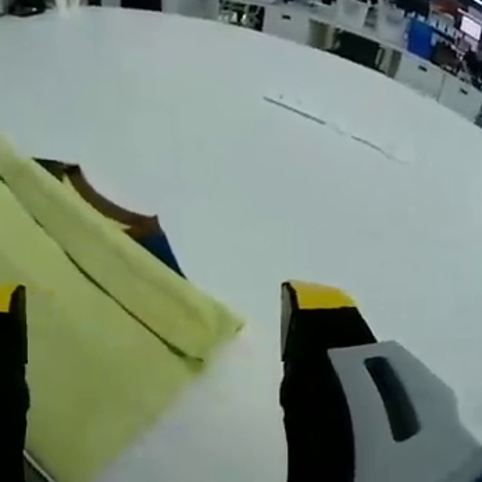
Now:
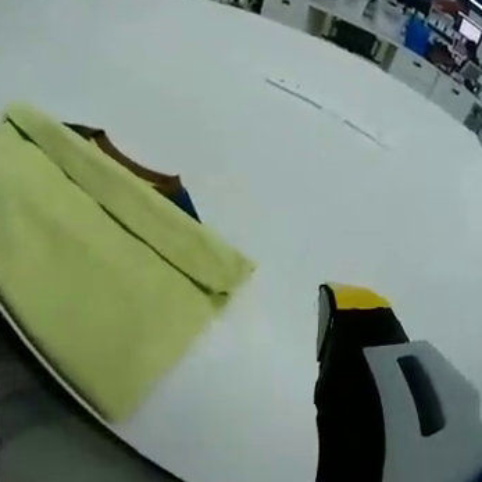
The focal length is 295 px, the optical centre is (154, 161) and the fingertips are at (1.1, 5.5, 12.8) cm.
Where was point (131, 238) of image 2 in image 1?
[96, 290]
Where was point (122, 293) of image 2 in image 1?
[82, 355]
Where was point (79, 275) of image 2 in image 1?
[37, 332]
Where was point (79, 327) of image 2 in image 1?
[34, 388]
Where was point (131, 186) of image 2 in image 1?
[99, 231]
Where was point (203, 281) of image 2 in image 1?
[176, 343]
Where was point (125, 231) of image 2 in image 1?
[91, 282]
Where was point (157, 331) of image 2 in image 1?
[119, 399]
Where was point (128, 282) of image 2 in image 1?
[89, 342]
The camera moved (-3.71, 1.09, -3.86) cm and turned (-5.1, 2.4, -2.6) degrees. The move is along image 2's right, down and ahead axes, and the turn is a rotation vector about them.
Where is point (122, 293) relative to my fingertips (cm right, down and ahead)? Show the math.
Same point in image 1: (82, 355)
Lens distortion: too large to triangulate
Estimated depth ≈ 21.4 cm
Right of the camera ≈ -2.4 cm
Down from the camera ≈ 10.4 cm
From the fingertips = (right, down, depth) − fingertips = (-2.4, 10.4, 21.4) − (1.1, 5.5, 12.8) = (-3.5, 4.9, 8.6) cm
Is that point where the fingertips would close? no
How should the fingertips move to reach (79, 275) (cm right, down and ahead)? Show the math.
Same point in image 1: (37, 332)
Lens distortion: too large to triangulate
Estimated depth ≈ 22.1 cm
Right of the camera ≈ -6.0 cm
Down from the camera ≈ 9.3 cm
From the fingertips = (right, down, depth) − fingertips = (-6.0, 9.3, 22.1) − (1.1, 5.5, 12.8) = (-7.1, 3.8, 9.3) cm
Is that point where the fingertips would close? no
